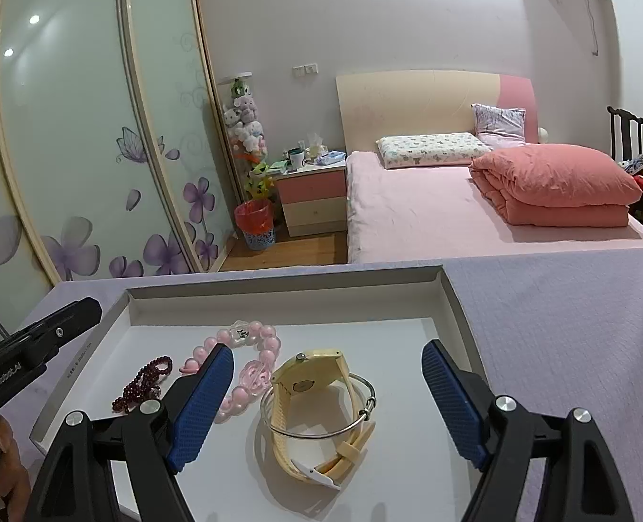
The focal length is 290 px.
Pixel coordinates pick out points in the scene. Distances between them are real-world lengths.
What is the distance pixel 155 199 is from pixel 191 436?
1.500 meters

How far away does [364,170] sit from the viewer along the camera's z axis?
5.158 feet

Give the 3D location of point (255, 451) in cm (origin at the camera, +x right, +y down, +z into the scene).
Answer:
(-4.2, 11.7, 14.9)

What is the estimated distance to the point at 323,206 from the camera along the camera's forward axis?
6.146 ft

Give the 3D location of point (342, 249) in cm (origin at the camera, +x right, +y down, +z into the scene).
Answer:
(12.7, -6.9, 177.8)

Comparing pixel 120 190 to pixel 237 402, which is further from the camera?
pixel 120 190

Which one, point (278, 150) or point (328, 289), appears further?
point (278, 150)

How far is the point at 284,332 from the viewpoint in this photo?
9.29 inches

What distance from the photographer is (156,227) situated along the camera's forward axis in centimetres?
129.2

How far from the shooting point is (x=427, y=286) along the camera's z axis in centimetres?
23.0

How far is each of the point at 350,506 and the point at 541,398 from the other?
0.451 feet

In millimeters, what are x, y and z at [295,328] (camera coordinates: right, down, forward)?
(-21, 56, 239)

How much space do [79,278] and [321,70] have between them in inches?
73.16

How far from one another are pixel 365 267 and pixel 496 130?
6.435ft

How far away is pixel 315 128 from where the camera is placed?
1.926 metres

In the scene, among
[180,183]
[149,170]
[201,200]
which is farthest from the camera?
[201,200]

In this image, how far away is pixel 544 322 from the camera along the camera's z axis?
186 mm

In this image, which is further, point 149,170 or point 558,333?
point 149,170

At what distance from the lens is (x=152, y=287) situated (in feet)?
0.897

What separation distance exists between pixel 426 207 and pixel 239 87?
1466 mm

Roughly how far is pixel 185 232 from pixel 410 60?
71.15 inches

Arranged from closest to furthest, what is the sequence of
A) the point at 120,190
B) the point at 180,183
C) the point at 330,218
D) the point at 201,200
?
the point at 120,190 < the point at 180,183 < the point at 201,200 < the point at 330,218

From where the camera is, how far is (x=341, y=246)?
180.5 cm
